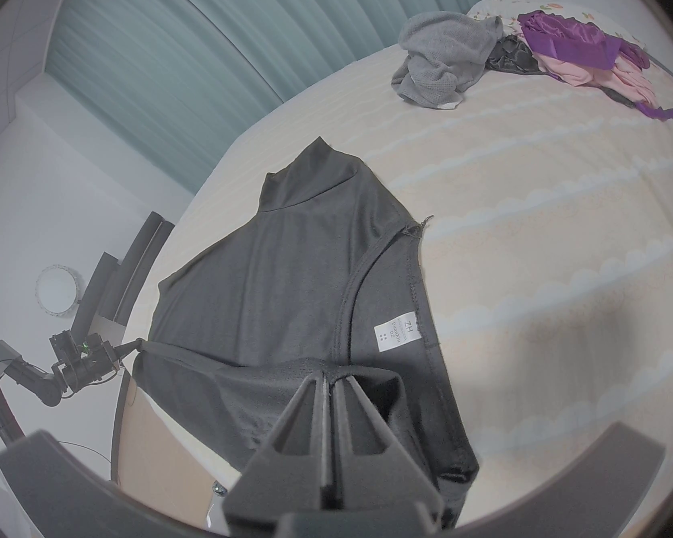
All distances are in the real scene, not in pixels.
<question>How far are point column 450, row 419 and point column 408, row 132 from each other? Tell me briefly.</question>
<answer>~30.9 centimetres</answer>
<question>How far away from the viewer does point column 308, row 311 sit? Tell me briefly.</question>
<answer>Looks like 18.3 centimetres.</answer>
<question>How far does point column 401, row 94 sit from point column 353, row 217? Tell me briefly.</question>
<answer>Looks like 25.7 centimetres.</answer>
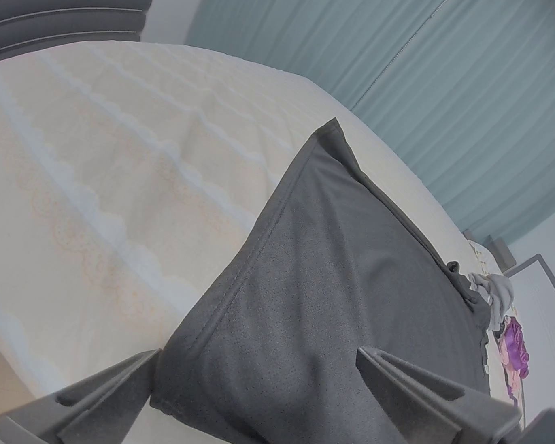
<question>How far are point column 200, row 214 and point column 128, row 214 from each other? Tell me briefly.</question>
<answer>~4.7 centimetres</answer>
<question>How far away from the viewer does point column 256, row 443 sit? Tell me briefly.</question>
<answer>Looks like 6.5 centimetres.</answer>
<question>How far does point column 366, row 270 sit from point column 171, row 129? Tell me briefly.</question>
<answer>Looks like 22.7 centimetres.</answer>
